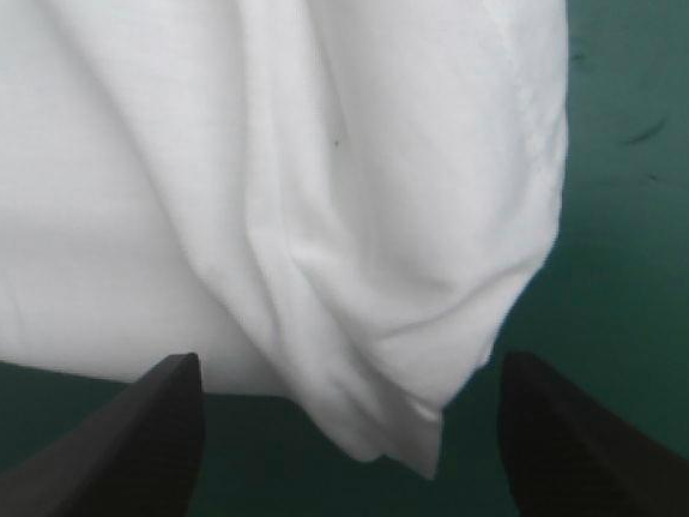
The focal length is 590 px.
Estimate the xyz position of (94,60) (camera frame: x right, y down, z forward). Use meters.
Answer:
(-0.056, -0.045, 0.133)

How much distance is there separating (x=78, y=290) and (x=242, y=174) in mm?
58

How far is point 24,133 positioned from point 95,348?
0.058m

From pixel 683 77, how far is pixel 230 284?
0.110 meters

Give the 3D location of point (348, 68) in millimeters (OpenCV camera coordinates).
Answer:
(1, -37, 113)

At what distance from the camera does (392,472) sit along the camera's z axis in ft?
0.559

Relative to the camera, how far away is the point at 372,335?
0.411 ft

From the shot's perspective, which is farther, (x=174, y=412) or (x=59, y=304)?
(x=59, y=304)

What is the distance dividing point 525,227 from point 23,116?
0.397 ft

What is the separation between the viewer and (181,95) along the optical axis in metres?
0.134

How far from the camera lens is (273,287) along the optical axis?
0.433 ft

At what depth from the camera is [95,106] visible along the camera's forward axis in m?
0.141

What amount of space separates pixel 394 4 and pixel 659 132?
69mm

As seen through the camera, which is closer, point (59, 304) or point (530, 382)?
point (530, 382)

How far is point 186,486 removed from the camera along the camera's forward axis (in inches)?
4.45

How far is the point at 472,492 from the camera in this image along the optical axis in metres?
0.170

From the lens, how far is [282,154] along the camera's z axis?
0.129m

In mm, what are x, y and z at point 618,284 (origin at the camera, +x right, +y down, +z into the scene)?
(66, 6, 145)

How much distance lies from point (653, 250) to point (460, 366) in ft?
0.185

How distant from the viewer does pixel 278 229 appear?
131 mm

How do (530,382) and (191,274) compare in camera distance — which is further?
(191,274)
